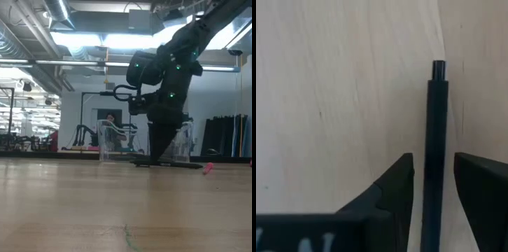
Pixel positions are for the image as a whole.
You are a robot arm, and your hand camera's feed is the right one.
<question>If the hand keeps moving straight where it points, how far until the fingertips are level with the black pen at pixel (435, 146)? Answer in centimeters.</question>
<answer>1.2 centimeters</answer>
